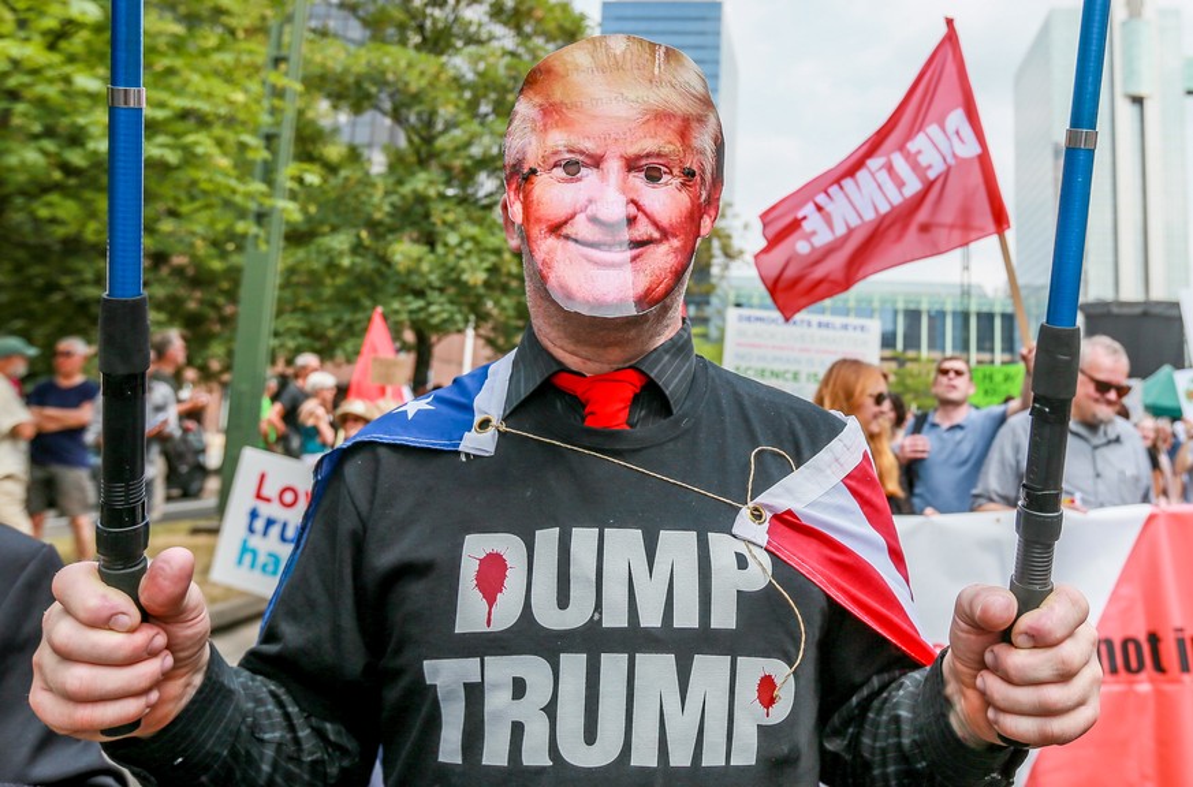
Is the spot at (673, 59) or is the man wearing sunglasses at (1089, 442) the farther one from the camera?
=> I think the man wearing sunglasses at (1089, 442).
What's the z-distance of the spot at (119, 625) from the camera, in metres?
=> It's about 1.800 metres away.
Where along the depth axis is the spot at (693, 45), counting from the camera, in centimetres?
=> Roughly 212.0 centimetres.
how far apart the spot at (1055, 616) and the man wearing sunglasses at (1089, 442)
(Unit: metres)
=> It comes to 2.358 metres.
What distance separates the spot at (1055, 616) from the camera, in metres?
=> Depth: 1.824 metres.
